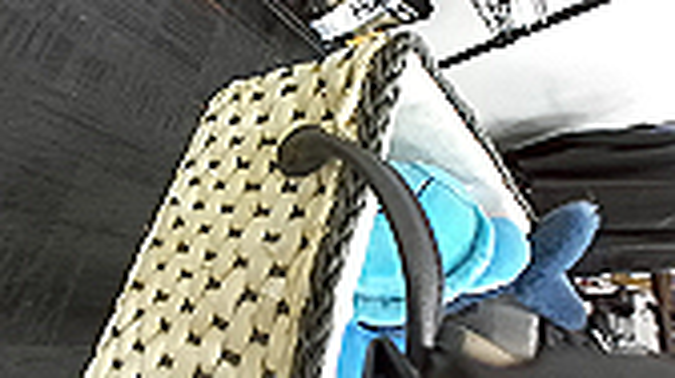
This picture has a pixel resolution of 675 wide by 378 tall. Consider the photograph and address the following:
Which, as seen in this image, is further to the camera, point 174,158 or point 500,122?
point 500,122

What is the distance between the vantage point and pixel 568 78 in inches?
54.74

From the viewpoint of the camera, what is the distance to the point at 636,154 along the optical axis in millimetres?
1239

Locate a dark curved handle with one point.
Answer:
(387, 203)

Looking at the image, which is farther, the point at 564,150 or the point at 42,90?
the point at 564,150

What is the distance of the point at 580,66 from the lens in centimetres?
133.0

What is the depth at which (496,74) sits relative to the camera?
1.443m

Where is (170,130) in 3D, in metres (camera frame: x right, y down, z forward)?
(-0.362, -0.153, 0.804)

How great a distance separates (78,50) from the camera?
2.248 feet

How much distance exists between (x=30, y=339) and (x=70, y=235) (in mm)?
175

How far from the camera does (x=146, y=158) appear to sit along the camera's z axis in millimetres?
756

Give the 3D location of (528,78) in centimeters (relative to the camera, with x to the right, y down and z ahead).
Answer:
(78.1, -48.2, 143.3)

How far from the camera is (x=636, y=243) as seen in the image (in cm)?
113.9

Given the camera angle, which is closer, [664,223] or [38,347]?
[38,347]

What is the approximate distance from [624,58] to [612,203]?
1.703ft

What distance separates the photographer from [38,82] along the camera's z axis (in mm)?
633

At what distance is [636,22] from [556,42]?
219 millimetres

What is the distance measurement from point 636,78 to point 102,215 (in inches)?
69.43
